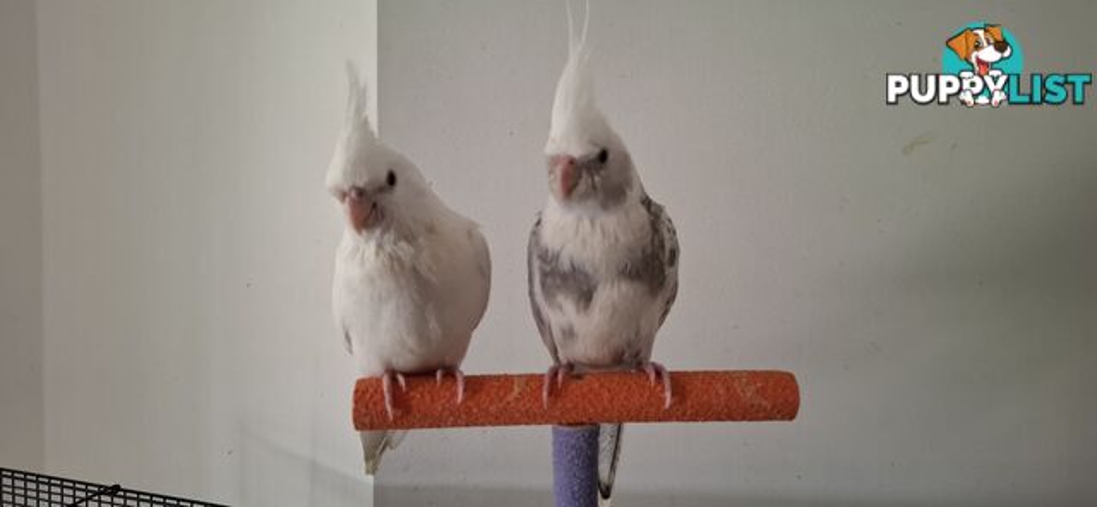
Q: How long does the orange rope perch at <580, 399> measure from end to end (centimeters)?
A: Around 22.5 centimeters, longest side.
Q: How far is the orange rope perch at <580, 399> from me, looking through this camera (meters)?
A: That's 0.461 meters.
